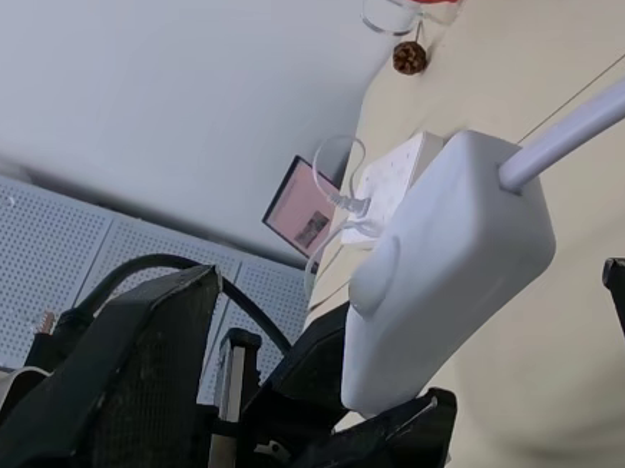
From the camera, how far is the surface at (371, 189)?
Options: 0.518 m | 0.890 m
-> 0.518 m
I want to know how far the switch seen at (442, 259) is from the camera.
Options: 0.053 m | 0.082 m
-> 0.082 m
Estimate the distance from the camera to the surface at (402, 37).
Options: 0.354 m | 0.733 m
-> 0.733 m
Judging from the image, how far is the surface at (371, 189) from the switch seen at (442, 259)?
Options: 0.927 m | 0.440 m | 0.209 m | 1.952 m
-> 0.440 m
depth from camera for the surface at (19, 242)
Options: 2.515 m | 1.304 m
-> 1.304 m
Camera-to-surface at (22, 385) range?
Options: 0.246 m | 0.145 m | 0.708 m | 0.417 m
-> 0.145 m
